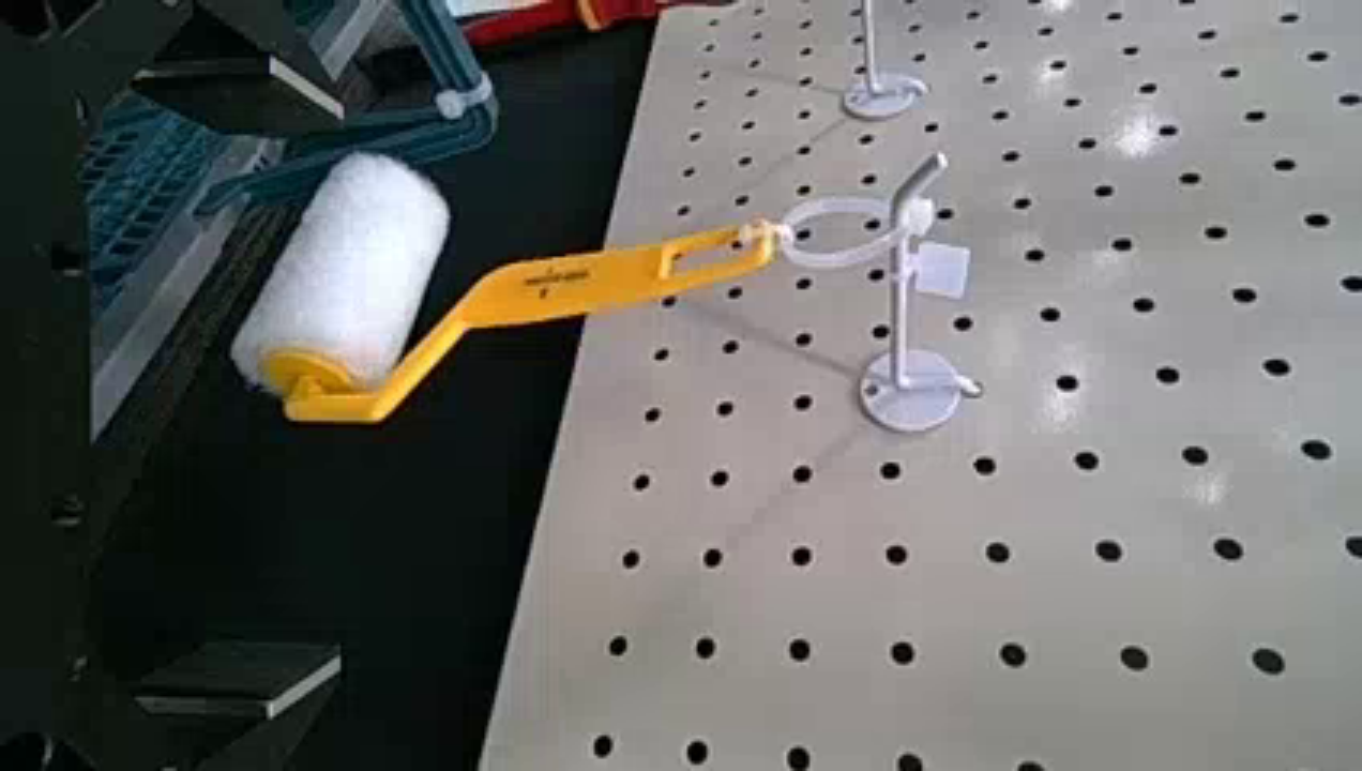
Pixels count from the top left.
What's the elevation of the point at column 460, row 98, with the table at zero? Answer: Its height is 4.2 inches.
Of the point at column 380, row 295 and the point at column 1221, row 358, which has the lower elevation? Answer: It's the point at column 1221, row 358.
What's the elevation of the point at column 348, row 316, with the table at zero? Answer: It's 3.7 inches up.
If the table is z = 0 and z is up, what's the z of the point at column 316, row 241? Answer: It's 4.1 inches up.
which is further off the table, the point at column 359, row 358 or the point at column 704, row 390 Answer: The point at column 359, row 358 is higher.
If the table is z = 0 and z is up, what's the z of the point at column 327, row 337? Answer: It's 3.8 inches up.
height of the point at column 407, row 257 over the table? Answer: It's 3.5 inches up.
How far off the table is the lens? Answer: It's 8.2 inches up.
